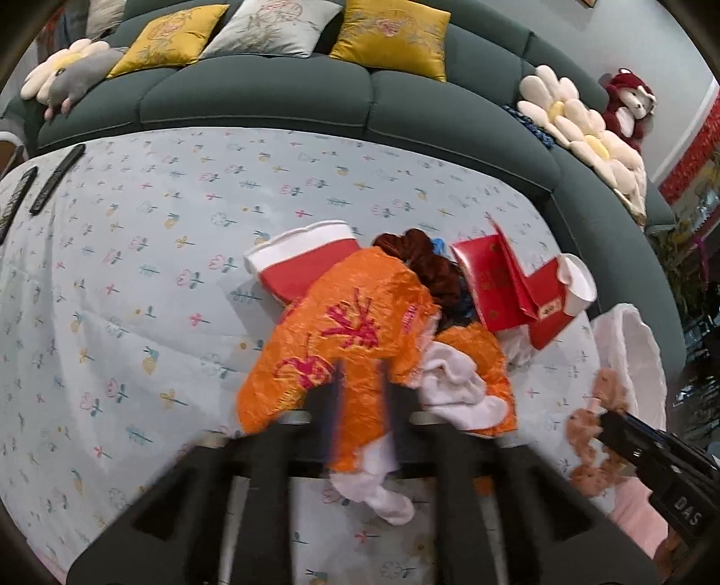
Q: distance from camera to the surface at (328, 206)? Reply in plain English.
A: Looking through the camera, the surface at (328, 206) is about 10.4 inches away.
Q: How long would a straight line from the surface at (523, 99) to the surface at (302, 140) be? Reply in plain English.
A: The Euclidean distance from the surface at (523, 99) to the surface at (302, 140) measures 49.3 inches.
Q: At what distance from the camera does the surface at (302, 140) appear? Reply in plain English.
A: The range from the camera to the surface at (302, 140) is 12.6 inches.
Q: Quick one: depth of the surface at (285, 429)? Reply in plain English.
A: The scene depth at the surface at (285, 429) is 2.9 inches.
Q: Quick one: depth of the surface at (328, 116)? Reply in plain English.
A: The estimated depth of the surface at (328, 116) from the camera is 23.7 inches.
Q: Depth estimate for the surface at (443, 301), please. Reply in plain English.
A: In camera coordinates, the surface at (443, 301) has a depth of 8.0 inches.
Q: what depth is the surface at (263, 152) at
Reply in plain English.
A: The estimated depth of the surface at (263, 152) from the camera is 11.4 inches.
